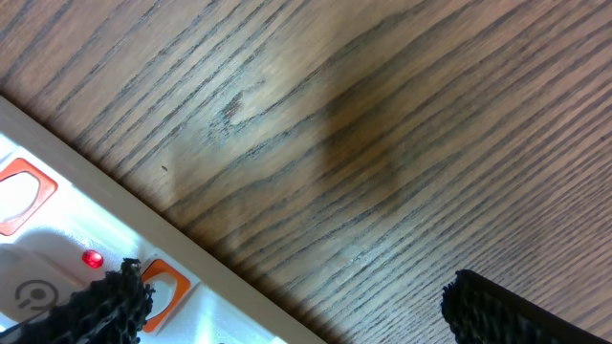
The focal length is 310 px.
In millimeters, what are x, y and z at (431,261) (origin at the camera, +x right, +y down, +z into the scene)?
(53, 37, 127)

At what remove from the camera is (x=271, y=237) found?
125 millimetres

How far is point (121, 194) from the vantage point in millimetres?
114

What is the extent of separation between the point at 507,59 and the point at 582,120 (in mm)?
38

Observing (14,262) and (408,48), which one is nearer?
(14,262)

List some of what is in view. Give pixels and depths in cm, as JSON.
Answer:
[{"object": "orange-red switch", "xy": [164, 285], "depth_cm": 10.5}, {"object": "small red lamp", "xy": [91, 258], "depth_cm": 10.0}]

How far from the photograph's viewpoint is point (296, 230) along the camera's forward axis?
124 mm

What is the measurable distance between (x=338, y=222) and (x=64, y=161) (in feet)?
0.329

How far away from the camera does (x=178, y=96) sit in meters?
0.112

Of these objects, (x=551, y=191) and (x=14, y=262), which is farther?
(x=551, y=191)

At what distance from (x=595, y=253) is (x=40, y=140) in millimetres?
216

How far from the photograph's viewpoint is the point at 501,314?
0.073 m

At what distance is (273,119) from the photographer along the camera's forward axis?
0.374ft

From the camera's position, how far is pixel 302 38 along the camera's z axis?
0.108 meters

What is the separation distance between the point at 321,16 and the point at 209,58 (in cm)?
4.2

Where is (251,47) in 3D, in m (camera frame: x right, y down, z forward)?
(-0.018, -0.043, 0.108)

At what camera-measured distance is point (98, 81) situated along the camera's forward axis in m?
0.111

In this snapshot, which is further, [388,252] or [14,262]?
[388,252]
